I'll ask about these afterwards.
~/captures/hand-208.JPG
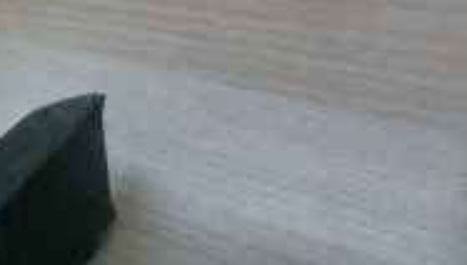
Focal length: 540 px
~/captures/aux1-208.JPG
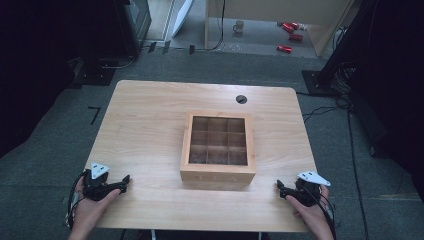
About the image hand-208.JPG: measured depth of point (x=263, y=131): 11.0 cm
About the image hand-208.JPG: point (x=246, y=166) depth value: 10.7 cm
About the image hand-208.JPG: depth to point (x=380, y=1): 12.1 cm
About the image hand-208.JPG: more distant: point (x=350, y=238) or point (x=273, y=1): Point (x=273, y=1)
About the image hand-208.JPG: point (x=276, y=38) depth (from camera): 11.9 cm
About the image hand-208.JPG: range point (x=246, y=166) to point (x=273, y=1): 4.1 cm
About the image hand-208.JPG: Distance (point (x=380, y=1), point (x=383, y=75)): 2.0 cm
